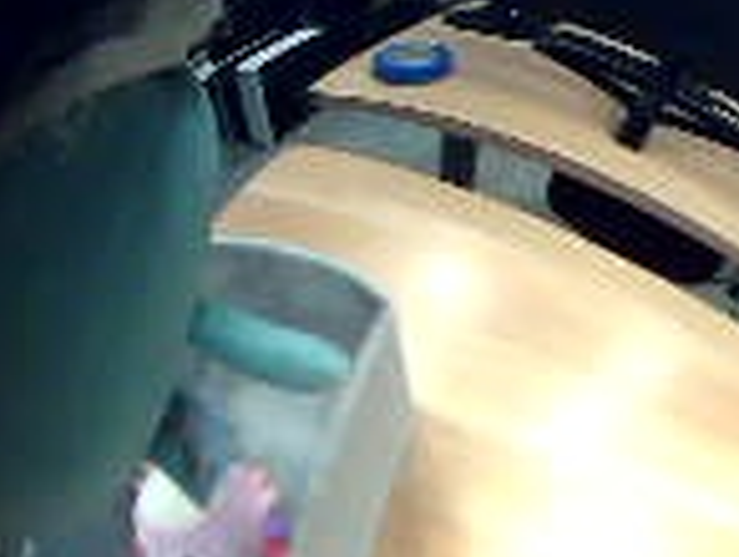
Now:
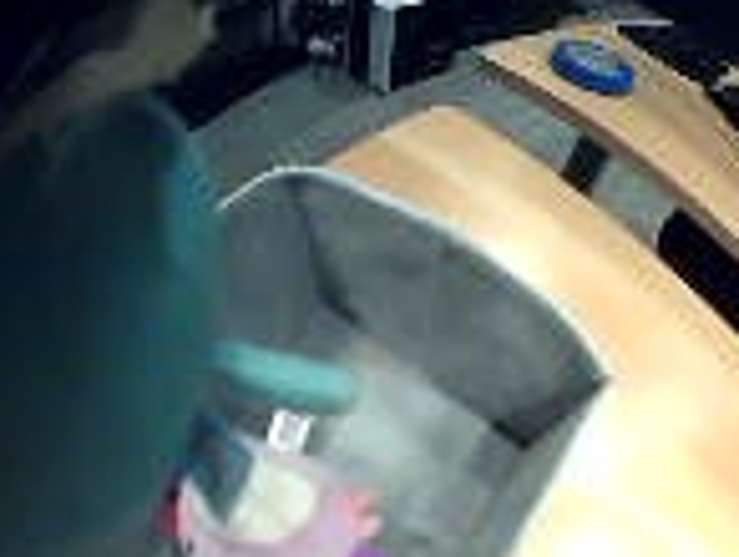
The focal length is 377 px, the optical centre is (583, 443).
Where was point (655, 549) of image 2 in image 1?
[564, 470]
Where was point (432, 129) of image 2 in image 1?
[290, 170]
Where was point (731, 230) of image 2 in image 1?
[575, 160]
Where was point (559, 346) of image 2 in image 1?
[356, 296]
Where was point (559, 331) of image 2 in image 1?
[349, 283]
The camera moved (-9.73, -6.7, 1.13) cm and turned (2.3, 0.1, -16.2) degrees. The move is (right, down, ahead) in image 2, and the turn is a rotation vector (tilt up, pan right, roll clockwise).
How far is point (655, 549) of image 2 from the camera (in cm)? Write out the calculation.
Same point in image 1: (564, 470)
Lens distortion: small
Without the rotation = (564, 470) rotated by (-2.3, -0.1, 16.2) degrees = (554, 479)
Parallax in x = 554 - 655 = -101 px
Pixels from centre = 554 - 583 = -29 px
Depth = (focal length * move right - pixels from centre * move ahead) / parallax = (377 * (-9.73) - (-29) * 1.13) / (-101) = (-3668.21 - (-32.77)) / (-101) = -3635.44 / (-101) = 36.0 cm
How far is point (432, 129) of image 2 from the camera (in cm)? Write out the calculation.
Same point in image 1: (290, 170)
Lens distortion: too large to triangulate
Depth: about 36.6 cm
